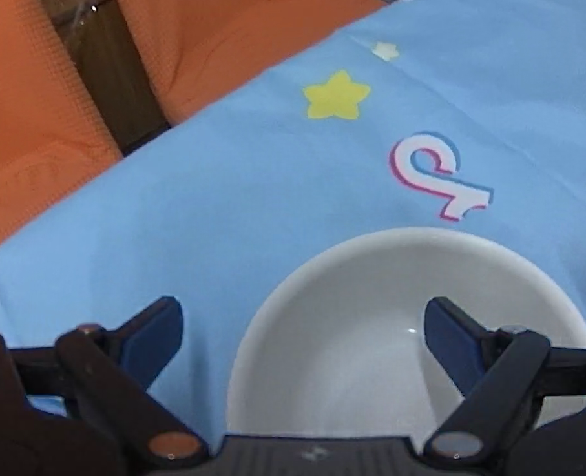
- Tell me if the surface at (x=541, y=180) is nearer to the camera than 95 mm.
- nope
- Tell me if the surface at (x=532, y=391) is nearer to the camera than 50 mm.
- nope
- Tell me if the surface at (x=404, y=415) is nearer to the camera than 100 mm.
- nope
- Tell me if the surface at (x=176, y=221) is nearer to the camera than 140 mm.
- nope
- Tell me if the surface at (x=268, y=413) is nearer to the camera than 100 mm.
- nope
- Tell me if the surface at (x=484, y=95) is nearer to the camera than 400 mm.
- yep
